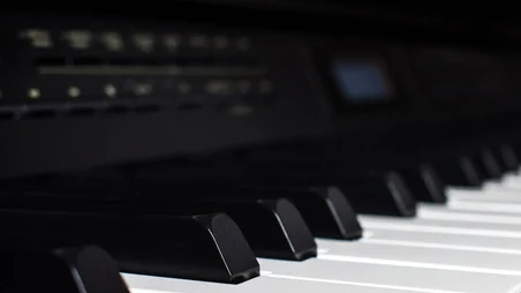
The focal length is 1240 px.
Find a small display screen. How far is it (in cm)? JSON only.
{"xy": [362, 81], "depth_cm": 66.6}
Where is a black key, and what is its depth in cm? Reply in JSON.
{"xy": [359, 189], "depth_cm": 46.7}
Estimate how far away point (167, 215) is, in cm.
37.5
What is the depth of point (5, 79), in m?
0.444
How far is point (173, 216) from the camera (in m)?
0.373
